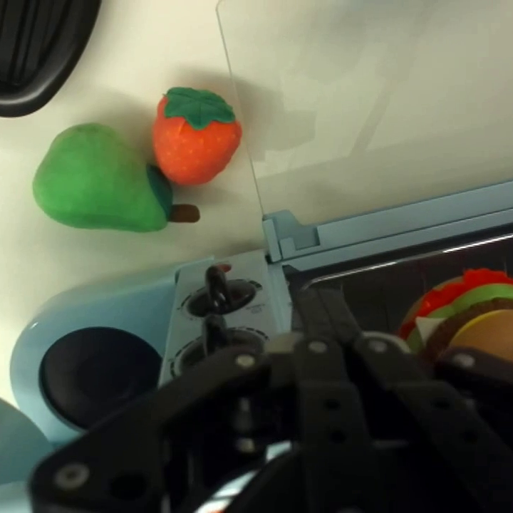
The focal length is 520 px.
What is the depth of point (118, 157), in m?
0.293
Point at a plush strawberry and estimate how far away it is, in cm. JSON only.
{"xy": [194, 129], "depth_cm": 28.5}
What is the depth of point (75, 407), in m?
0.368
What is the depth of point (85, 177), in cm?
28.3
